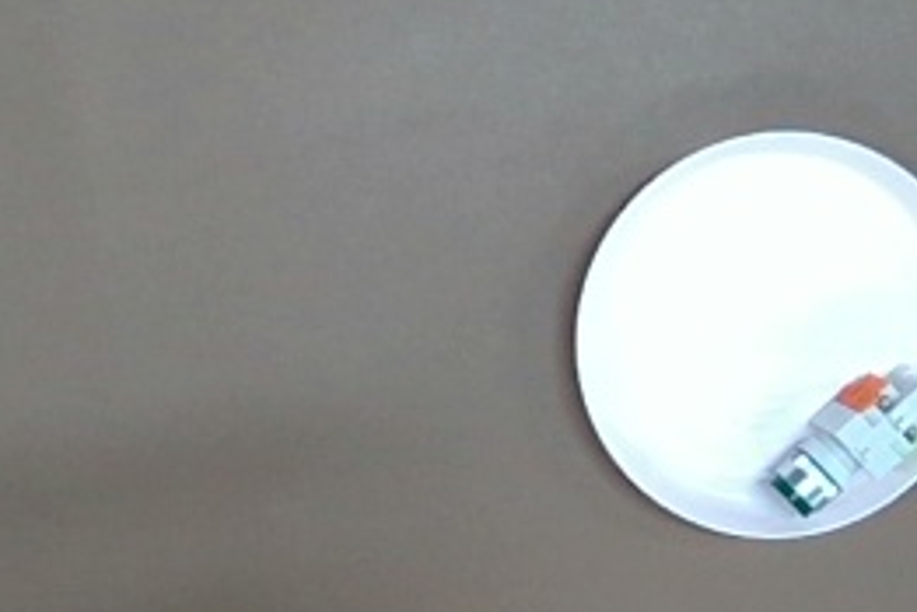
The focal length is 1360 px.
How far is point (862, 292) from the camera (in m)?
0.615
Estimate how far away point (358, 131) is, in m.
0.614
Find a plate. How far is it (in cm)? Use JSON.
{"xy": [785, 267], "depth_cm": 61.4}
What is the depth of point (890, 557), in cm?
63.8
